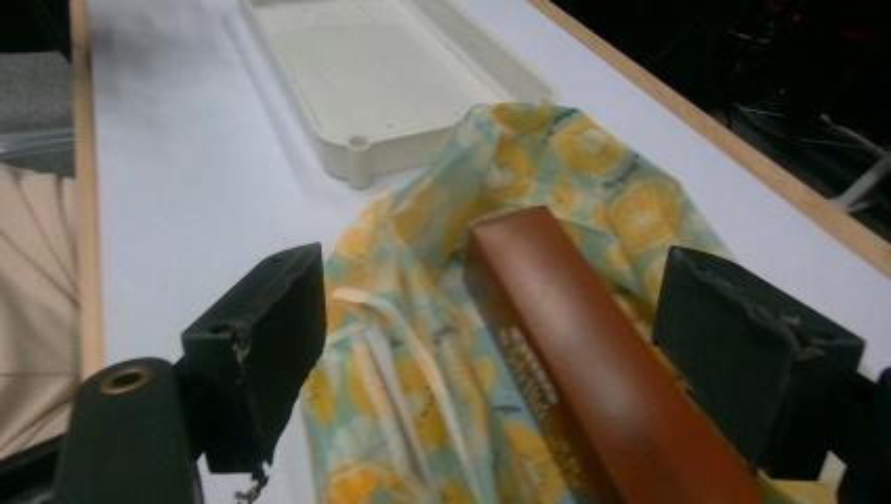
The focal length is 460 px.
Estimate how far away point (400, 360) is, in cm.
22.4
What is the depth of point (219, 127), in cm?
35.8
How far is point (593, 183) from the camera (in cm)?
30.4
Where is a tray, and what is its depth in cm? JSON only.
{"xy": [387, 66], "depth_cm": 45.0}
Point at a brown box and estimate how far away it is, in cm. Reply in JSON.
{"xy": [641, 450], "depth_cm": 18.0}
